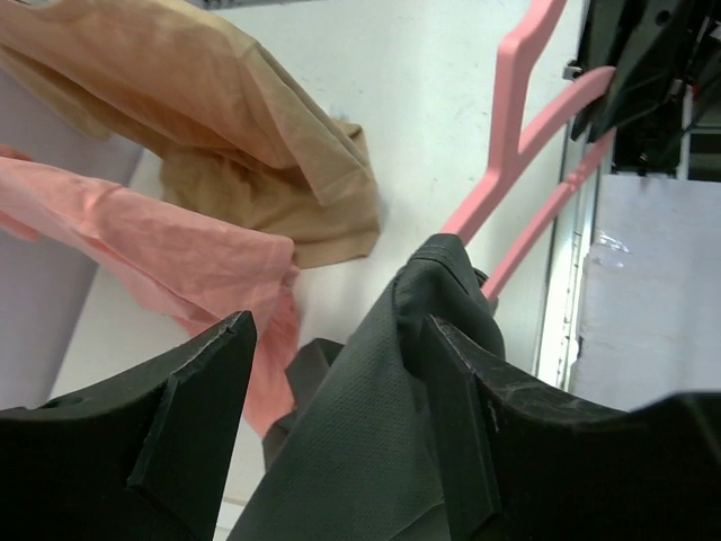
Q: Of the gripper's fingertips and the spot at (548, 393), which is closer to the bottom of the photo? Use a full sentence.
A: The spot at (548, 393) is closer to the bottom edge than the gripper's fingertips.
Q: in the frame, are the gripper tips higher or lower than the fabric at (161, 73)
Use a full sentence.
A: In the frame, the gripper tips appear lower than the fabric at (161, 73).
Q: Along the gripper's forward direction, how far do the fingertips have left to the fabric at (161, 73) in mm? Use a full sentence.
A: Looking down the gripper's axis, the fingertips are behind the fabric at (161, 73) by 353 millimetres.
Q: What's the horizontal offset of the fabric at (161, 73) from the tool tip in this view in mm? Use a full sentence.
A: Compared with the fingertips, the fabric at (161, 73) sits off to the side by 189 millimetres to the left.
